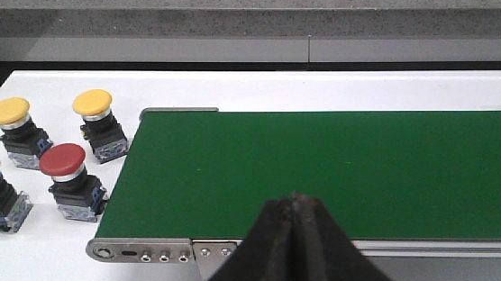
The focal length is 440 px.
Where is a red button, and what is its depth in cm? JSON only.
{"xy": [63, 159], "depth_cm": 39.1}
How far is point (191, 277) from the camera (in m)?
0.388
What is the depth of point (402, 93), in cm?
57.6
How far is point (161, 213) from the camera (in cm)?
35.6
